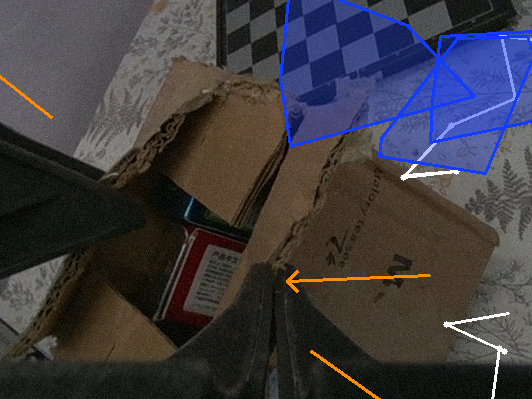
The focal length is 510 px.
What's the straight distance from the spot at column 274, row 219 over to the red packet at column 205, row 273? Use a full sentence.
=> The real-world distance between the spot at column 274, row 219 and the red packet at column 205, row 273 is approximately 8.0 centimeters.
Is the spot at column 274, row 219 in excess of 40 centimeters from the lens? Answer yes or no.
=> No.
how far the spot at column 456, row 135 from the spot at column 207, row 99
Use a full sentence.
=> Taking depth into account, the spot at column 456, row 135 and the spot at column 207, row 99 are 28.2 centimeters apart.
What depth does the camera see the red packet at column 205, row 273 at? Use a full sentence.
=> Along the camera's viewing axis, the red packet at column 205, row 273 is 25.4 centimeters out.
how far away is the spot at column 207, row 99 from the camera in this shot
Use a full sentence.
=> From where the picture was taken, the spot at column 207, row 99 is about 22.4 centimeters away.
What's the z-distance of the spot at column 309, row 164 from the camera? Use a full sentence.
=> The distance from the camera to the spot at column 309, row 164 is 17.8 centimeters.
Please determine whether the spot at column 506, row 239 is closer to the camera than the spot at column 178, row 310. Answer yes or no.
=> No.
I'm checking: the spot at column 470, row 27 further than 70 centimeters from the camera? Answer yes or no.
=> No.
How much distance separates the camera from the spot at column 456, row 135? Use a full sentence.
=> Looking through the camera, the spot at column 456, row 135 is about 43.3 centimeters away.
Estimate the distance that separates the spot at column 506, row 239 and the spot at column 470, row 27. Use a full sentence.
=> A string stretched from the spot at column 506, row 239 to the spot at column 470, row 27 would measure 19.3 centimeters.
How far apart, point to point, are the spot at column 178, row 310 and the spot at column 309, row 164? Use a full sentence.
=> The real-world distance between the spot at column 178, row 310 and the spot at column 309, row 164 is approximately 11.3 centimeters.
